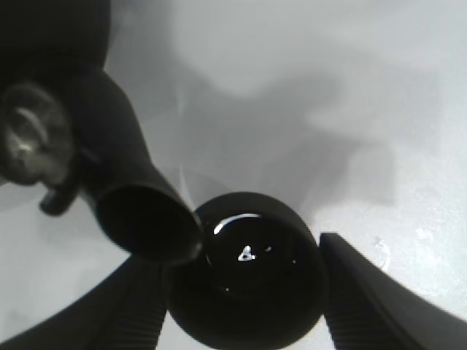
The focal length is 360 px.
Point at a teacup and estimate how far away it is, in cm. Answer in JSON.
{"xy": [252, 310], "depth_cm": 12.7}
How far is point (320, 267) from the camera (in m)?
0.092
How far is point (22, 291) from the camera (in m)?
0.167
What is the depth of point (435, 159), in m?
0.144
